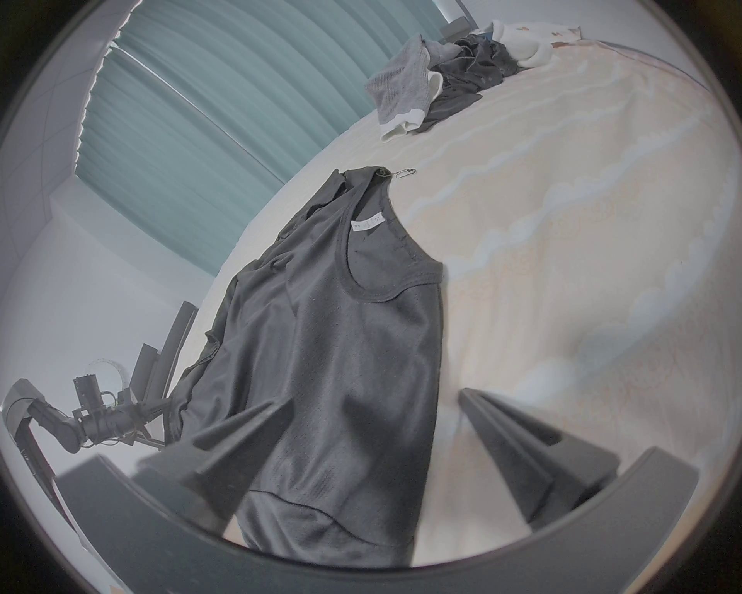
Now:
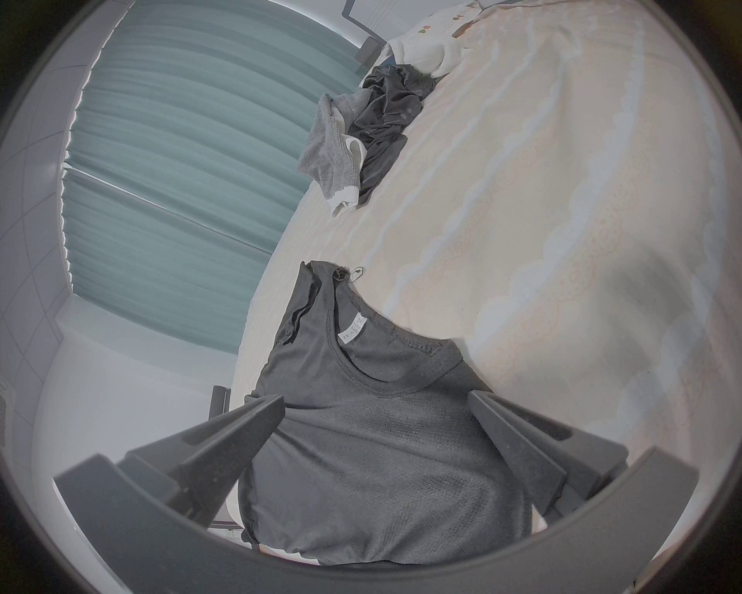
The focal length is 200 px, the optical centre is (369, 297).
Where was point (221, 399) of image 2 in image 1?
[187, 316]
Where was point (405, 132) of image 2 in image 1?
[480, 93]
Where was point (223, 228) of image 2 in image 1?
[246, 144]
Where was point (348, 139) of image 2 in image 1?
[430, 72]
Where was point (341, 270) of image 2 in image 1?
[386, 171]
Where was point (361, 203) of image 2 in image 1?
[421, 129]
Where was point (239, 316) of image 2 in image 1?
[231, 239]
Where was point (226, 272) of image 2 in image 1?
[234, 190]
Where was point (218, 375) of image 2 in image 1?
[192, 293]
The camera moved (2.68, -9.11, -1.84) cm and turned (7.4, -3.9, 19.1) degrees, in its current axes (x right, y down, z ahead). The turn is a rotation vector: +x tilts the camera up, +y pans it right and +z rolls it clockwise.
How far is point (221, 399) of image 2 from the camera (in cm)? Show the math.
In image 1: (187, 316)
Lens distortion: too large to triangulate
Depth by eye ~ 188.8 cm
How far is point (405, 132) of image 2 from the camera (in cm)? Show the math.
In image 1: (480, 93)
Lens distortion: too large to triangulate
Depth by eye ~ 28.0 cm
